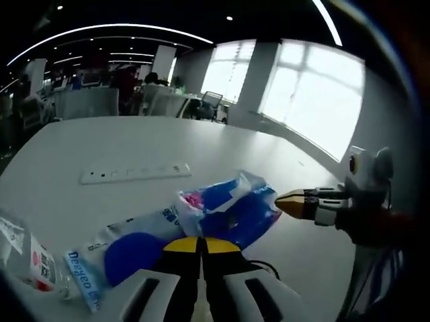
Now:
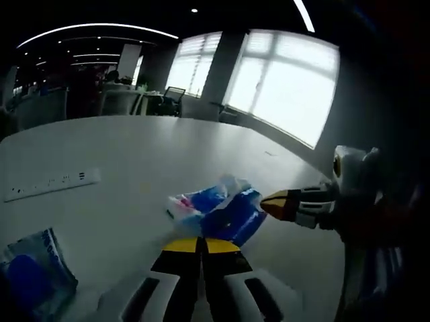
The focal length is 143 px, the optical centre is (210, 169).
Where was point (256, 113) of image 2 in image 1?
[289, 123]
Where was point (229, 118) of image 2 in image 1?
[264, 127]
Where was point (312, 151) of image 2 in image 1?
[338, 164]
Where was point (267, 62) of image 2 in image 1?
[299, 73]
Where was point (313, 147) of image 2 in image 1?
[339, 161]
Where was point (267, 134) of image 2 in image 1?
[299, 144]
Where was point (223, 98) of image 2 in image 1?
[259, 106]
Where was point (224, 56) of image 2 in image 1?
[258, 64]
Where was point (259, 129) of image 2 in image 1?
[291, 140]
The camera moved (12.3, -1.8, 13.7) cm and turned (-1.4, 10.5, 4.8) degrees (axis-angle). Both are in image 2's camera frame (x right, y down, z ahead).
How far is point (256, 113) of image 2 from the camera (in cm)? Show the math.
Match in image 1: (289, 123)
Lens distortion: too large to triangulate
Depth ≈ 201.3 cm
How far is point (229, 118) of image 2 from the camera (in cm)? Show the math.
Match in image 1: (264, 127)
Lens distortion: too large to triangulate
Depth ≈ 218.5 cm
